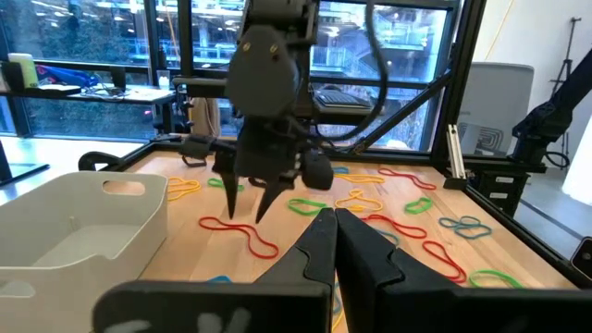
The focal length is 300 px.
Tell me the distance between the camera and the spot at pixel [122, 163].
Options: 30.2 cm | 60.2 cm | 15.1 cm
60.2 cm
Estimate the camera's range to the spot at pixel [191, 140].
Options: 34.2 cm | 19.0 cm
34.2 cm
Report the depth value at the spot at pixel [80, 315].
Options: 25.1 cm | 62.7 cm | 39.7 cm
25.1 cm
I need to know which is nearer the camera, the spot at pixel [447, 25] or the spot at pixel [531, 319].
Options: the spot at pixel [447, 25] | the spot at pixel [531, 319]
the spot at pixel [531, 319]
Can you tell how far the spot at pixel [549, 132] is from the camera?
Options: 151.7 cm | 70.6 cm
70.6 cm
What is the true 3D distance from the spot at pixel [122, 163] to the spot at pixel [531, 319]?
Options: 36.3 cm | 245.5 cm | 129.8 cm | 68.6 cm
68.6 cm
Between the spot at pixel [447, 25] and the spot at pixel [191, 140], what's the distance?
Options: 310.0 cm | 46.6 cm | 87.7 cm | 164.9 cm
310.0 cm
What's the distance between the spot at pixel [458, 195] and the spot at pixel [549, 132]?
Options: 54.3 cm | 89.9 cm | 19.8 cm | 32.8 cm
32.8 cm
